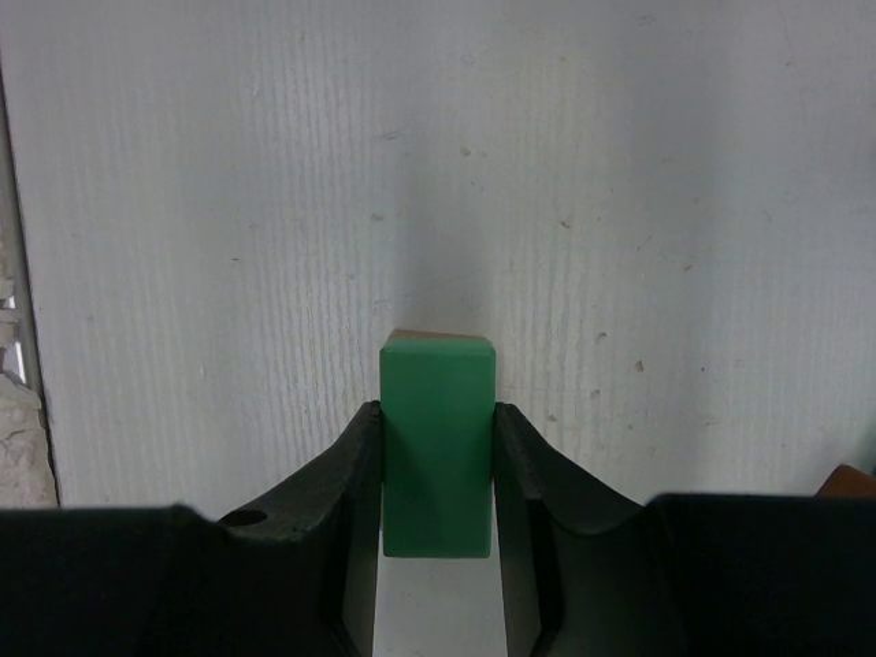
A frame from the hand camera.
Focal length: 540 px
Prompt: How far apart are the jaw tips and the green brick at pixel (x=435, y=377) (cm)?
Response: roughly 1.5 cm

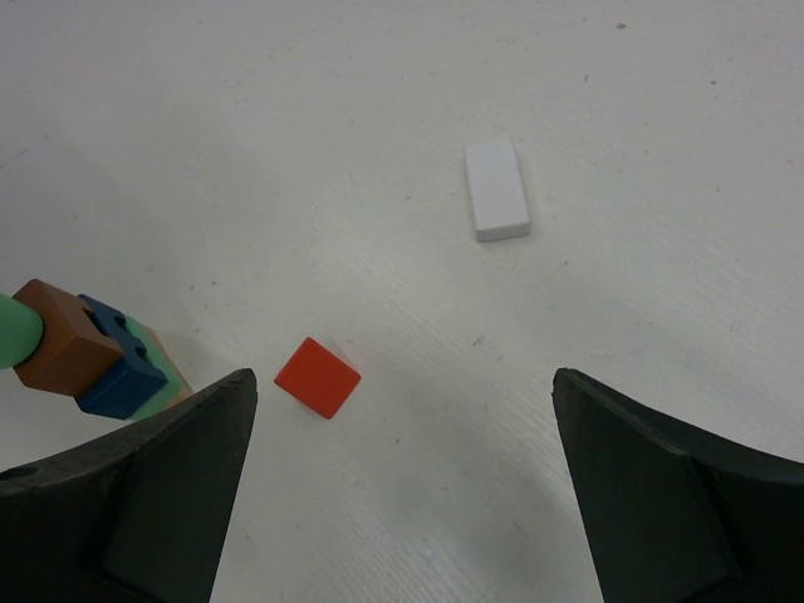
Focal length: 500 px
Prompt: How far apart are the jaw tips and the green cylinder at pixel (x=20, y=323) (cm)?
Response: roughly 16.7 cm

